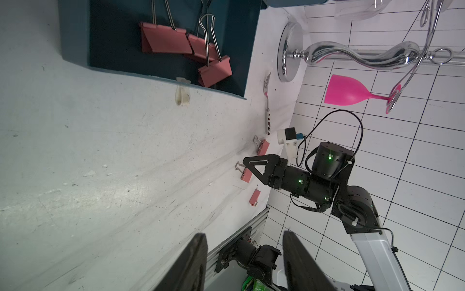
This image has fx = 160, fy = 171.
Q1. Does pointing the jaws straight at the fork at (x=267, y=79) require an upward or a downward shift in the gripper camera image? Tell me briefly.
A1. Up, in the camera frame.

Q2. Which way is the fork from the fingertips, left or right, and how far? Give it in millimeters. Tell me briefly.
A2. Roughly 71 mm to the right.

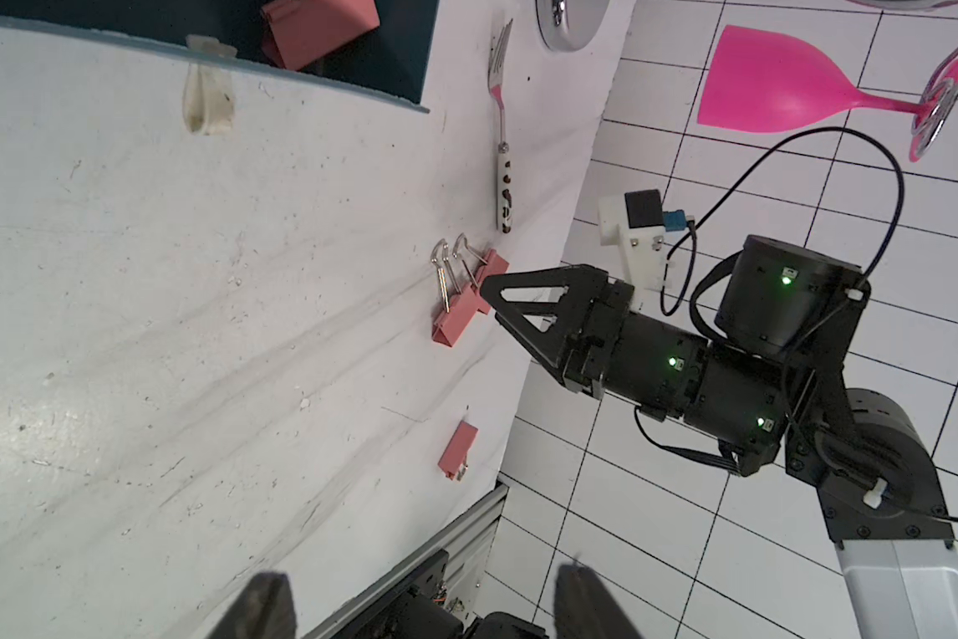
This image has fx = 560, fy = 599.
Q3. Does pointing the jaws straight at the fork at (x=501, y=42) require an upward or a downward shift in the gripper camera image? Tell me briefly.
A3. Up, in the camera frame.

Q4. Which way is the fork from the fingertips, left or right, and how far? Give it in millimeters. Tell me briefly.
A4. Roughly 71 mm to the right.

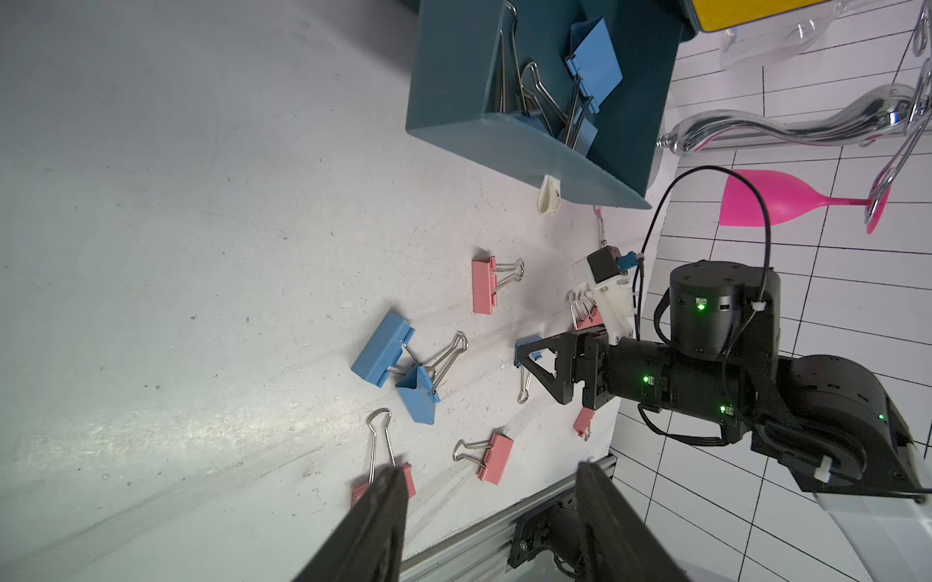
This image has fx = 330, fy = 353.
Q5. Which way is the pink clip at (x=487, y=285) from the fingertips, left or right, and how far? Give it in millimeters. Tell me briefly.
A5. Roughly 6 mm to the right.

